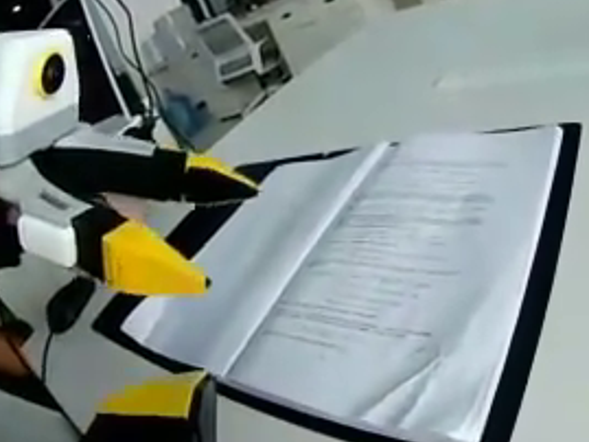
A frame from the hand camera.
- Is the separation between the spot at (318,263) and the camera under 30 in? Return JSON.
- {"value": true}
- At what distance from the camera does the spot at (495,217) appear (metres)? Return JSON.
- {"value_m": 0.306}
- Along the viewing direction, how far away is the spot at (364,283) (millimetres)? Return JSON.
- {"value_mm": 319}
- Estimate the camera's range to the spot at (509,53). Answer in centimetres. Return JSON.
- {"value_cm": 55.7}
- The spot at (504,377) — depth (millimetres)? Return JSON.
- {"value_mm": 212}
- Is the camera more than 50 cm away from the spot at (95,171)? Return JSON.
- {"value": false}
